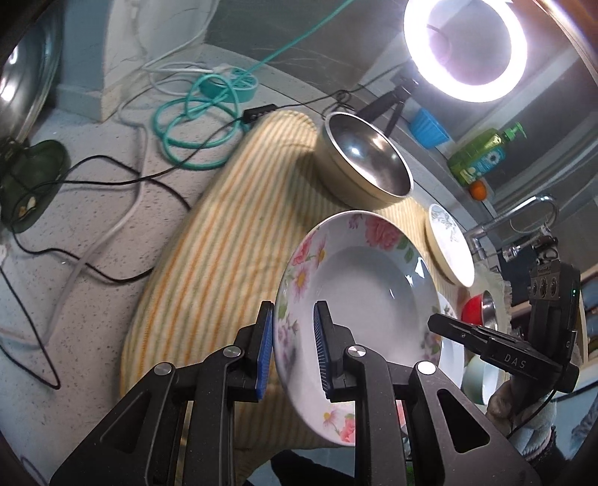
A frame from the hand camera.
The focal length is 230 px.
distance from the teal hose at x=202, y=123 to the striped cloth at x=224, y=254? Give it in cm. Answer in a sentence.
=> The Euclidean distance from the teal hose at x=202, y=123 to the striped cloth at x=224, y=254 measures 22.6 cm.
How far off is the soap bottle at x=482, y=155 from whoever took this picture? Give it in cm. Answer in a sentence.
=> The soap bottle at x=482, y=155 has a depth from the camera of 42.7 cm.
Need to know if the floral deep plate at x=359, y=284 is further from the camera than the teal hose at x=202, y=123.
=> No.
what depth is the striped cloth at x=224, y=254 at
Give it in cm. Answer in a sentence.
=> In this image, the depth of the striped cloth at x=224, y=254 is roughly 19.8 cm.
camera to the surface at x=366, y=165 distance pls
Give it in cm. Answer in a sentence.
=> The surface at x=366, y=165 has a depth from the camera of 30.9 cm.
